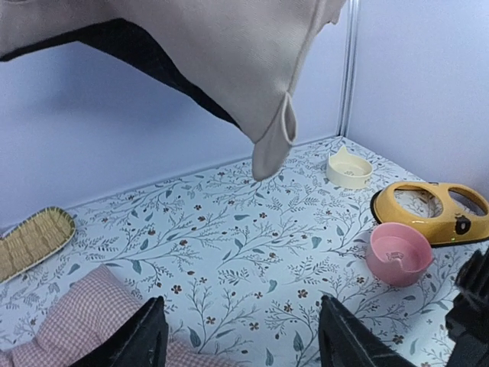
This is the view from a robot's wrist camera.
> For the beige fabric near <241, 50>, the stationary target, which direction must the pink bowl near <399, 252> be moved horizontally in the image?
left
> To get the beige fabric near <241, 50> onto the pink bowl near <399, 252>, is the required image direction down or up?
down
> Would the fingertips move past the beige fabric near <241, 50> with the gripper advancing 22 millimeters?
no
